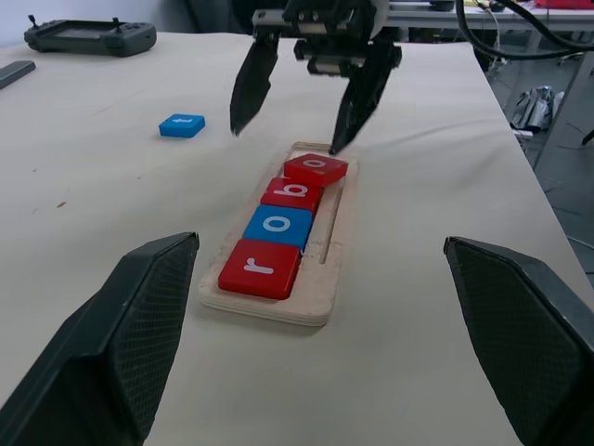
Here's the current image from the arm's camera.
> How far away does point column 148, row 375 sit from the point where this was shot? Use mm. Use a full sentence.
The camera sees point column 148, row 375 at a depth of 69 mm.
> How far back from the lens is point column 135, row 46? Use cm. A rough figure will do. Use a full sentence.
The depth of point column 135, row 46 is 56 cm.
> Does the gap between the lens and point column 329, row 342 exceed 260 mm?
no
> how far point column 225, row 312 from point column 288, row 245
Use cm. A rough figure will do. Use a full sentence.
Going straight from point column 225, row 312 to point column 288, row 245 covers 4 cm.
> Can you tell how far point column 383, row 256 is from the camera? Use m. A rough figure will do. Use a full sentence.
Relative to the camera, point column 383, row 256 sits at a depth of 0.19 m.
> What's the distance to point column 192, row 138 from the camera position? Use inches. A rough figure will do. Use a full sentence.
The depth of point column 192, row 138 is 12 in.
